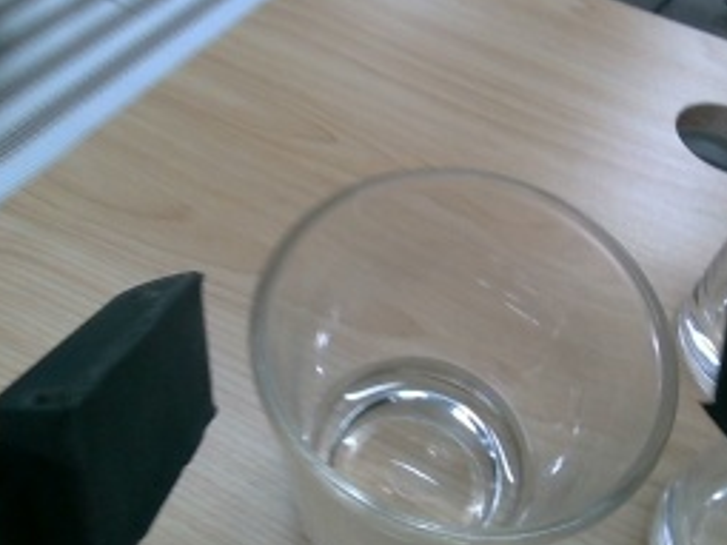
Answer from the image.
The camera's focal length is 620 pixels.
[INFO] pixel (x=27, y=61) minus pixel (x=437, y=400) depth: 8.3 centimetres
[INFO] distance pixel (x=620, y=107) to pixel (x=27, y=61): 25.9 centimetres
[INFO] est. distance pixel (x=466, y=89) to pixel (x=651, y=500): 18.5 centimetres
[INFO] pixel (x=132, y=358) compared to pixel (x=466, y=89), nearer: pixel (x=132, y=358)
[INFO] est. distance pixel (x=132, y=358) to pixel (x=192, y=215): 15.8 centimetres
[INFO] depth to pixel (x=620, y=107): 27.6 centimetres
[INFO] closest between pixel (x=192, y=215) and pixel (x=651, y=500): pixel (x=651, y=500)
